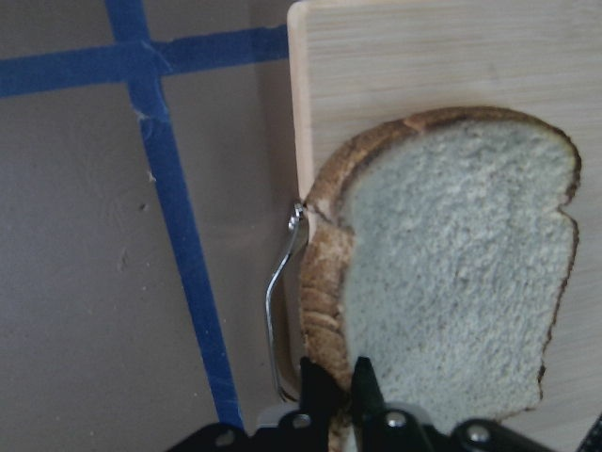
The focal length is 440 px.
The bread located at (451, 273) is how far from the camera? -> It's 5.9 inches away.
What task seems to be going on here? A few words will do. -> Handling sliced food on a board
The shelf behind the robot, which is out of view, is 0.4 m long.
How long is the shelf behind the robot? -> The shelf behind the robot is 0.4 m long.
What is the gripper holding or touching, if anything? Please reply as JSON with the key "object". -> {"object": "bread"}
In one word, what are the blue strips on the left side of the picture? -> Tape
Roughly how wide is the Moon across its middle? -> The Moon is about 3,474 kilometres in diameter.
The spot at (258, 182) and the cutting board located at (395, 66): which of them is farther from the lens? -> the spot at (258, 182)
